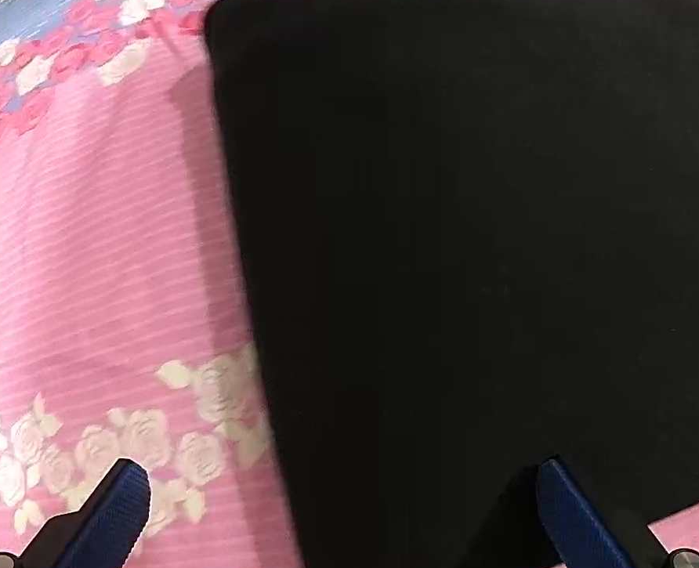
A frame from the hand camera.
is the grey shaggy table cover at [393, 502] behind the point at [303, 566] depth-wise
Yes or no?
I don't see the grey shaggy table cover anywhere in the frame.

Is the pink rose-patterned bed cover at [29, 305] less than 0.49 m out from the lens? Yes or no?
yes

